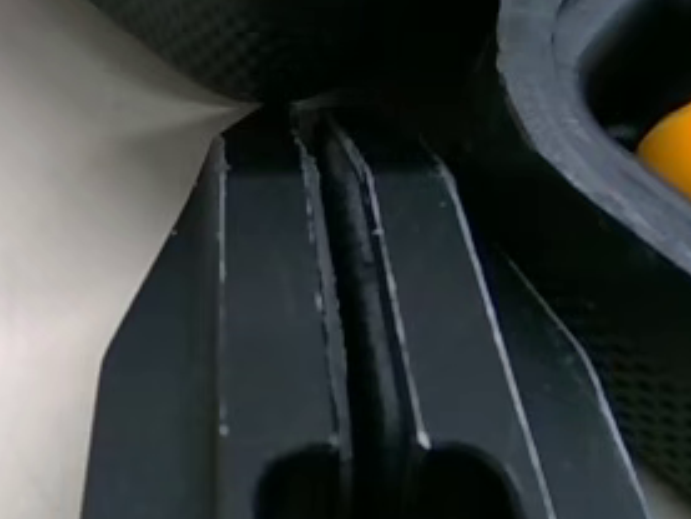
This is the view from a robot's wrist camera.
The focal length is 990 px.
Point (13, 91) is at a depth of four inches.
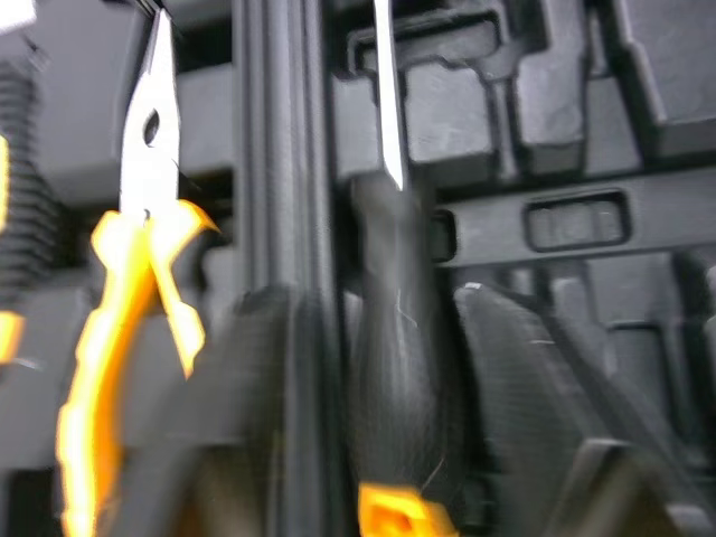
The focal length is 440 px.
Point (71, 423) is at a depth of five inches.
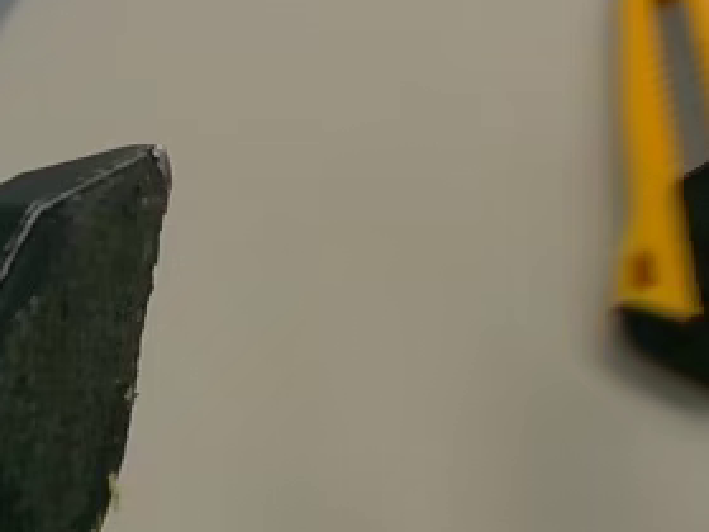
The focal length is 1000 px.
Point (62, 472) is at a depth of three inches.
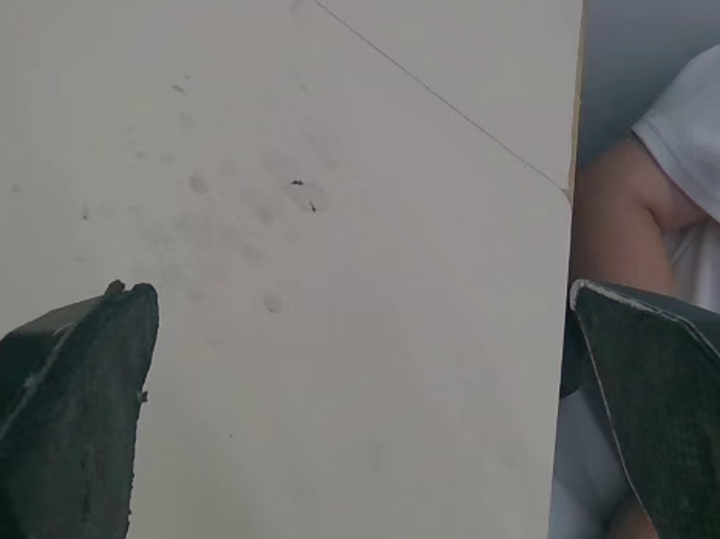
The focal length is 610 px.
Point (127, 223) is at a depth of eight inches.
